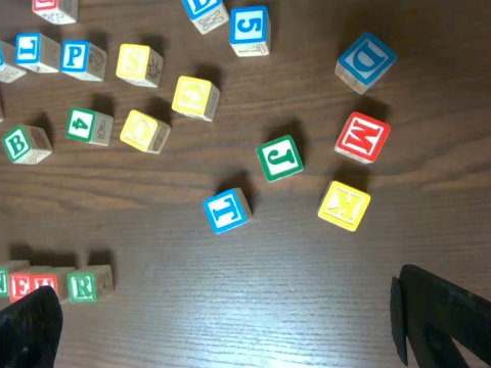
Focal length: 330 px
The green-framed cube at [277, 153] has a width of 30 mm.
Measured across, the yellow-faced block at [346, 200] comes to 30 mm.
